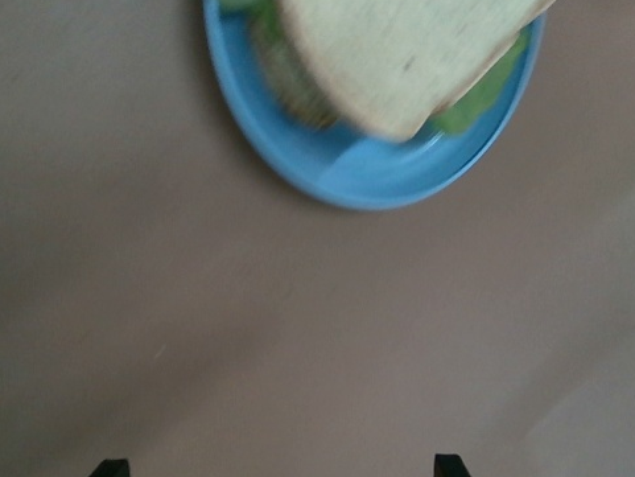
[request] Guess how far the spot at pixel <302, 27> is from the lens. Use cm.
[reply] ~21.7 cm
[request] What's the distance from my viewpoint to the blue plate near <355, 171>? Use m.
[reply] ~0.296 m
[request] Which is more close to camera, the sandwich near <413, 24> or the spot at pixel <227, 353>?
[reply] The sandwich near <413, 24>
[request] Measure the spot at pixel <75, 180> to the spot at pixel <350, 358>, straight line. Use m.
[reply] ~0.205 m
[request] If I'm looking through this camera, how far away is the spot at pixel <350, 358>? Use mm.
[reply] ~347 mm
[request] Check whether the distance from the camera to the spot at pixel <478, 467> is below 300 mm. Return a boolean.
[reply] False
